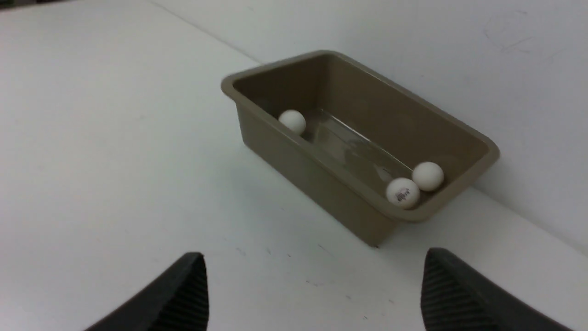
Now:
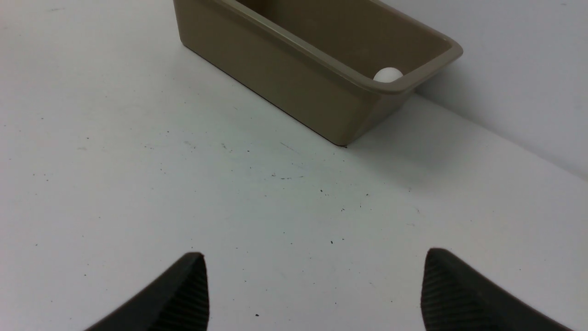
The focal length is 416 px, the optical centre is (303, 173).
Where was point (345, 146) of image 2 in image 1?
[377, 246]
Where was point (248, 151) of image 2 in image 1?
[287, 254]
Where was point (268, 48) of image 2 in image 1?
[309, 163]
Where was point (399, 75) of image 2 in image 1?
[438, 170]
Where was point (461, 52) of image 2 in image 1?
[497, 156]
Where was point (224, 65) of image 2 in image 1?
[275, 163]
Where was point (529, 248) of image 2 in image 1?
out of view
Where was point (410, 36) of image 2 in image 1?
[450, 133]
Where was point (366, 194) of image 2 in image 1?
[391, 301]
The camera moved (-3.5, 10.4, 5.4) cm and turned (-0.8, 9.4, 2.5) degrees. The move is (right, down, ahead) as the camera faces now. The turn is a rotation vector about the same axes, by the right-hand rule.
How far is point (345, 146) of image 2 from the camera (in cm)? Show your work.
In image 1: (377, 246)
Lens distortion: small
Corrected for the turn = (377, 246) rotated by (0.8, -9.4, -2.5) degrees = (311, 237)
Shift in y = 237 − 146 = 91 px
Pixels from centre = 237 − 173 = 64 px
Depth = (focal length × move down − pixels from centre × move ahead) / shift = (416 × 10.4 − 64 × 5.4) / 91 = (4326.4 − 345.6) / 91 = 3980.8 / 91 = 43.7 cm
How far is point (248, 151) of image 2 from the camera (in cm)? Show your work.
In image 1: (287, 254)
Lens distortion: small
Corrected for the turn = (287, 254) rotated by (0.8, -9.4, -2.5) degrees = (221, 252)
Shift in y = 252 − 151 = 101 px
Pixels from centre = 252 − 173 = 79 px
Depth = (focal length × move down − pixels from centre × move ahead) / shift = (416 × 10.4 − 79 × 5.4) / 101 = (4326.4 − 426.6) / 101 = 3899.8 / 101 = 38.6 cm
